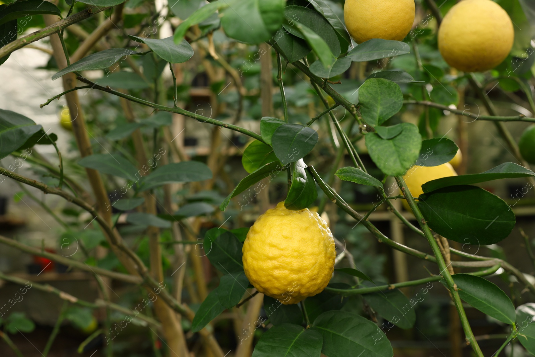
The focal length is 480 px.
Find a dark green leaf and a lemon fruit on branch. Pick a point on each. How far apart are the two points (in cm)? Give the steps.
Dark green leaf: pixel (467, 214), depth ≈ 37.9 cm
Lemon fruit on branch: pixel (289, 254), depth ≈ 39.8 cm
Offset across the image ≈ 14.2 cm
Depth offset = 39.8 - 37.9 = 1.9 cm
Straight-line distance = √(offset across the image² + depth offset²) = √(14.2² + 1.9²) = 14.3 cm
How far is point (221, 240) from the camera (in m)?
0.476
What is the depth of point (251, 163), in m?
0.467
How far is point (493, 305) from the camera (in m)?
0.390
